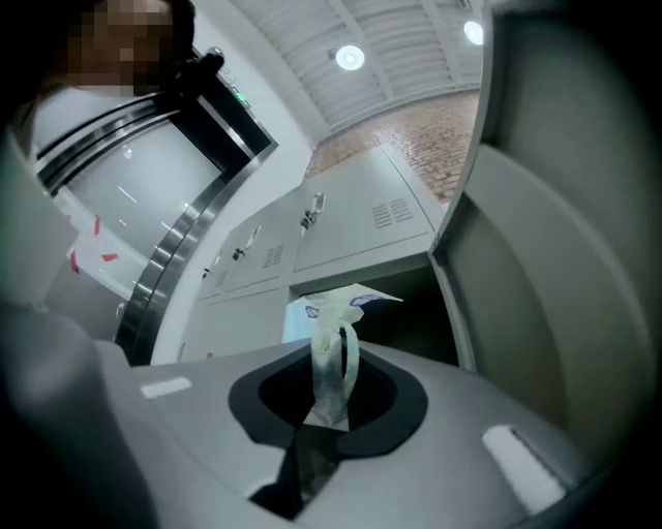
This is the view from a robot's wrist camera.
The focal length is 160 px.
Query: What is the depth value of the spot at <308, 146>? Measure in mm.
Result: 2523 mm.
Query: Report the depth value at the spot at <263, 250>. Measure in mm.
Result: 422 mm.
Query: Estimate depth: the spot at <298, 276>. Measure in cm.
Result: 28.5 cm.
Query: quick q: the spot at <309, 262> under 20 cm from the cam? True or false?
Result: False.
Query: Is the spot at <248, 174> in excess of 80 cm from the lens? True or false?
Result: True.
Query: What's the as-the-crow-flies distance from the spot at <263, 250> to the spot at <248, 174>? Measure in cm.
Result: 101.1 cm.
